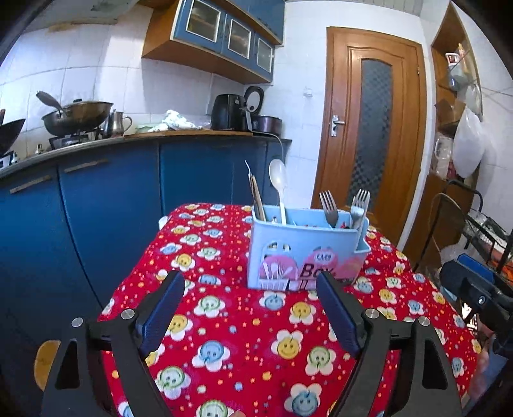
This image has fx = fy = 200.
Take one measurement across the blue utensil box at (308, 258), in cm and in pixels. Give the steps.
True size ~ 12.3 cm
Edges: (307, 289), (312, 209)
Size in pixels = sqrt((312 - 307)**2 + (289 - 209)**2) = 80 px
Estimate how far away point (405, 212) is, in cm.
125.0
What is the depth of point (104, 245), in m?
0.531
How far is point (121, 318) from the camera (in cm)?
6.2
